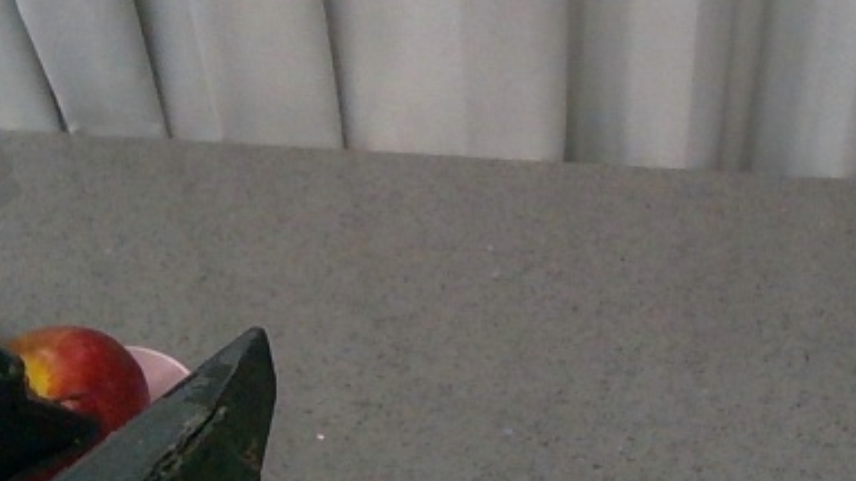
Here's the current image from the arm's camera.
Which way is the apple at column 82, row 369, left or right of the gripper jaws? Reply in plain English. The answer is left.
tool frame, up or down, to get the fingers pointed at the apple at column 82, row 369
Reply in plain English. Shift down.
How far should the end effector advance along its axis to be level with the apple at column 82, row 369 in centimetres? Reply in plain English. That'd be 20.1 cm.
